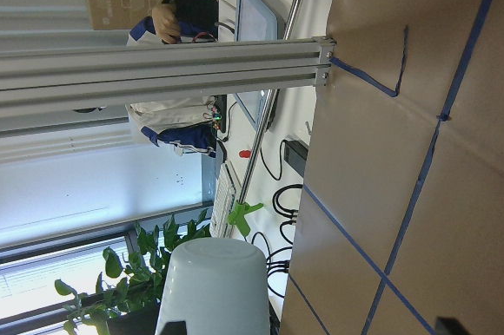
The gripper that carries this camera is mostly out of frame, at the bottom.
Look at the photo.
Is the cup at x=216, y=314 right of the gripper or left of it?
[a] left
[b] right
[a] left
Along the approach direction, how far must the gripper still advance to reach the cup at x=216, y=314?
[a] 11.1 centimetres
[b] 47.9 centimetres
[c] 5.3 centimetres
[d] 23.0 centimetres
[c] 5.3 centimetres
